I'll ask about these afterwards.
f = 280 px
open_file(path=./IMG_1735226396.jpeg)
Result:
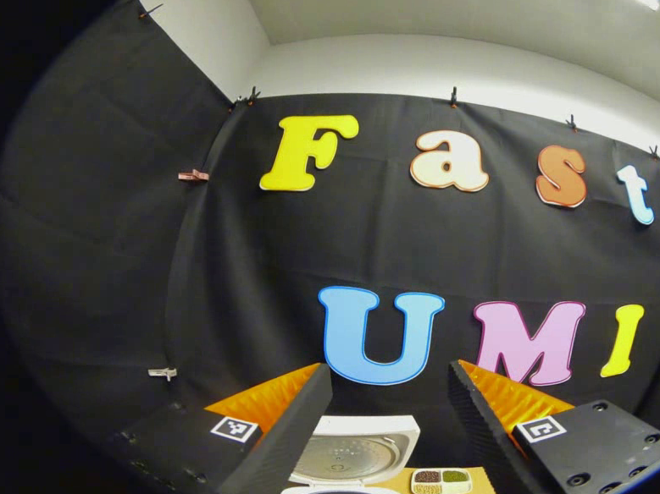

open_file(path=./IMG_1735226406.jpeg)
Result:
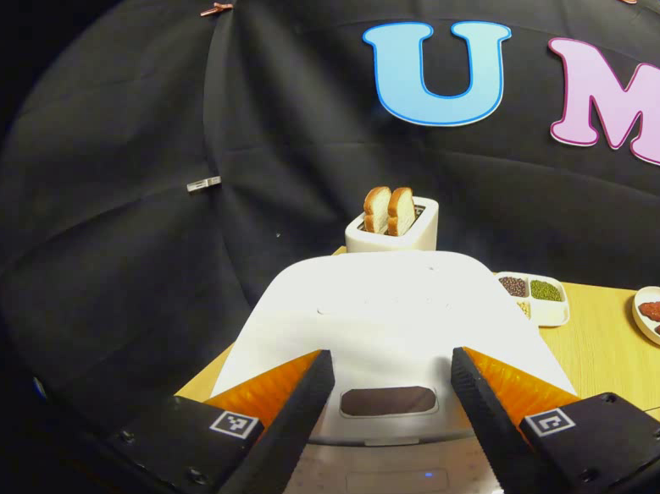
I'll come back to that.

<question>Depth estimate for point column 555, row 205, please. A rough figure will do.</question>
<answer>0.42 meters</answer>
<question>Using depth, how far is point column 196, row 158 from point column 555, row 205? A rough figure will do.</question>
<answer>0.94 meters</answer>
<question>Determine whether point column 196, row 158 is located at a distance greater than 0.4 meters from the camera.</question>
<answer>Yep</answer>
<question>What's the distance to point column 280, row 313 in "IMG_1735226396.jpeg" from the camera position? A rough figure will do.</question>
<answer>0.75 meters</answer>
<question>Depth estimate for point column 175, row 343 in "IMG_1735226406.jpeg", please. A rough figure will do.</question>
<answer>0.72 meters</answer>
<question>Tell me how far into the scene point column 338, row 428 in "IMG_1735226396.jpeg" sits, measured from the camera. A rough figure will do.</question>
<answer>0.29 meters</answer>
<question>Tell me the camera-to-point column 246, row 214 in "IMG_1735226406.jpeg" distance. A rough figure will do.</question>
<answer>0.82 meters</answer>
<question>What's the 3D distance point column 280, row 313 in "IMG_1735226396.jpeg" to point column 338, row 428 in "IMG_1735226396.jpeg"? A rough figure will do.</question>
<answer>0.49 meters</answer>
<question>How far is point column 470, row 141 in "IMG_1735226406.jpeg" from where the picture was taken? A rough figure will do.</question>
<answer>0.46 meters</answer>
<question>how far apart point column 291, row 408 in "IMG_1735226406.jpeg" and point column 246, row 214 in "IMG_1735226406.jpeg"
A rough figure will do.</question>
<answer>0.79 meters</answer>
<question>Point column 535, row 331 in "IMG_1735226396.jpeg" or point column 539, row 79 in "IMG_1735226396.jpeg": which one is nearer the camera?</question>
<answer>Point column 535, row 331 in "IMG_1735226396.jpeg"</answer>
